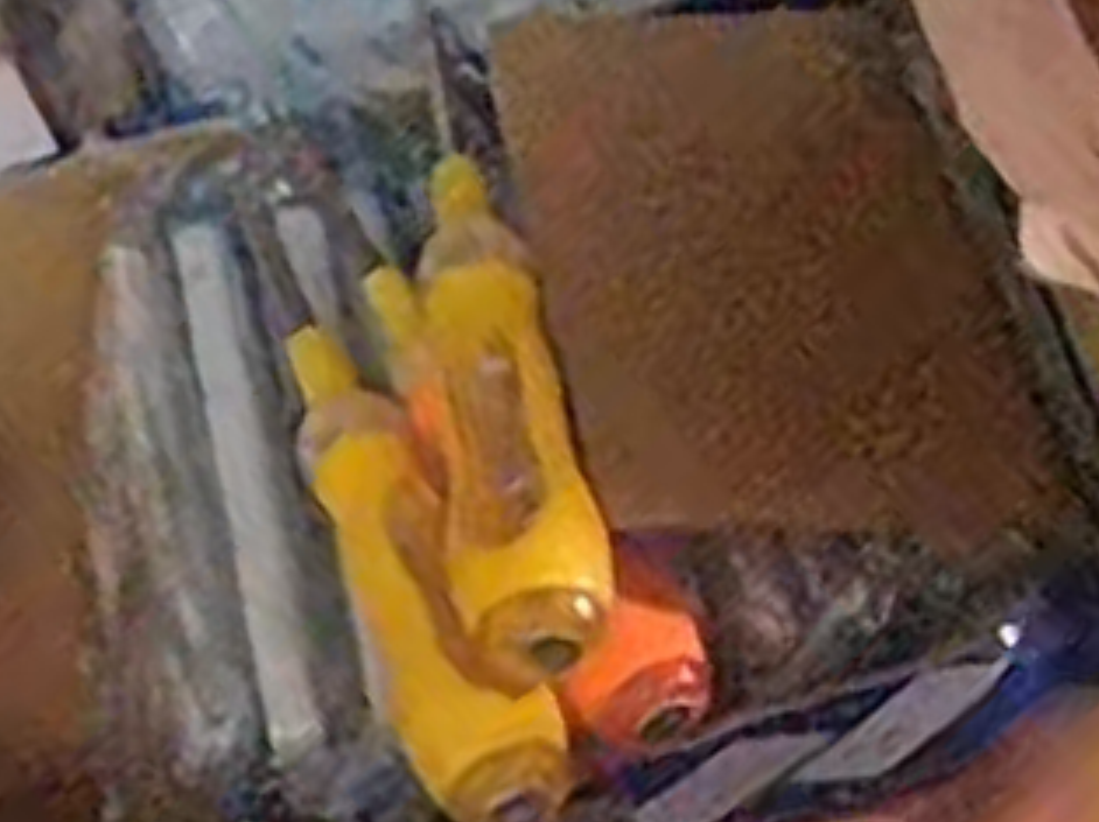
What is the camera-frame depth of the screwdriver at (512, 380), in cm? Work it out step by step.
Edge pixels: (449, 152), (558, 674)
True size parallel to the image plane ≈ 8.9 cm
Apparent size = √((558 − 449)² + (674 − 152)²) = 533 px
Focal length ≈ 1970 px
Depth = focal length × true size / apparent size = 1970 × 8.9 / 533 = 32.9 cm
